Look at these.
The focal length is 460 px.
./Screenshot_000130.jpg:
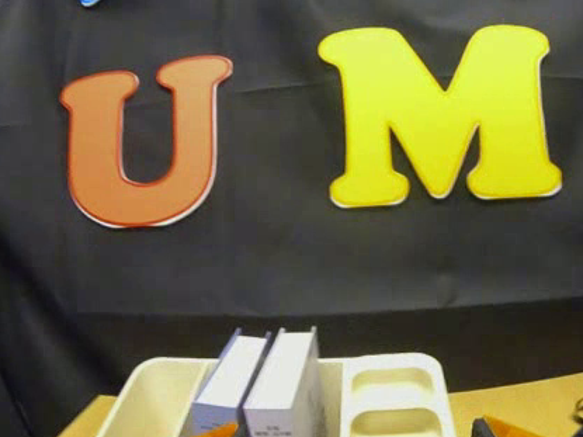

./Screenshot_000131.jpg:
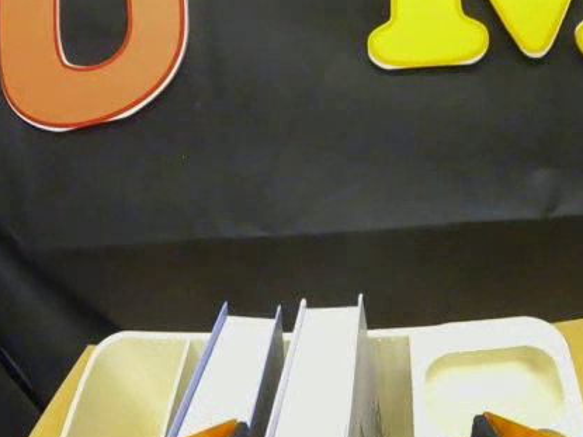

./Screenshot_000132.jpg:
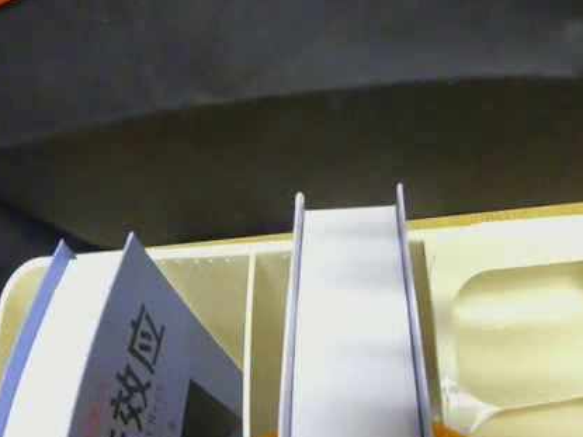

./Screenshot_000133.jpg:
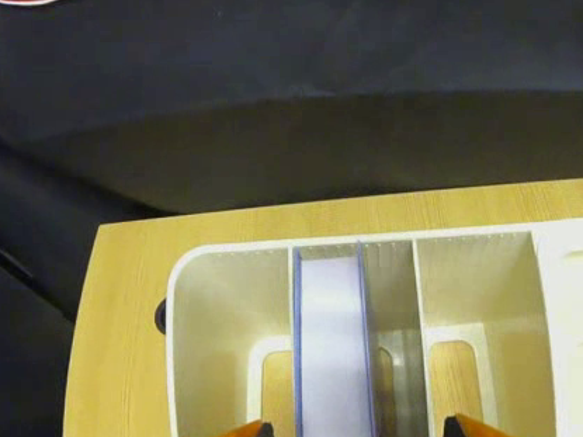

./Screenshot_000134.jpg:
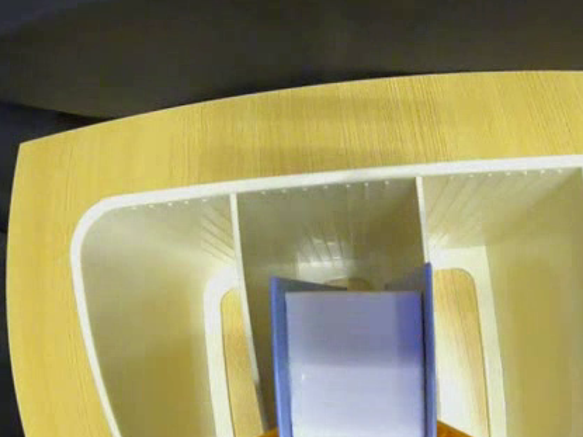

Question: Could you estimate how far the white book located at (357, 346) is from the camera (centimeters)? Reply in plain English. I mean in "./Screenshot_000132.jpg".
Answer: It's about 13.0 centimetres away.

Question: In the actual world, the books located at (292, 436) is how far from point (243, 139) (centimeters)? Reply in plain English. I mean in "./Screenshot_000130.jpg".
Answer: About 46.2 centimetres, straight-line.

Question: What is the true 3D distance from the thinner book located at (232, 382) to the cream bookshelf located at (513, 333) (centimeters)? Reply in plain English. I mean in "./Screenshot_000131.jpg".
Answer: My estimate is 16.7 centimetres.

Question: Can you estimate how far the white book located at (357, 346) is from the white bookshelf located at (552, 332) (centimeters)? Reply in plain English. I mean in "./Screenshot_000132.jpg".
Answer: I get 9.1 centimetres.

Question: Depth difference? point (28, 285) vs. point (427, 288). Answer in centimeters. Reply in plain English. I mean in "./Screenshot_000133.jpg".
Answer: That's about 38.2 centimetres.

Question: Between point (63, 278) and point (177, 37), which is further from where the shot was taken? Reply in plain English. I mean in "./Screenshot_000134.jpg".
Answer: It's point (63, 278).

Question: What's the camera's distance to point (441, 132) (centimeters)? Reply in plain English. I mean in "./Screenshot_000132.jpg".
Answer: It's 34.8 centimetres away.

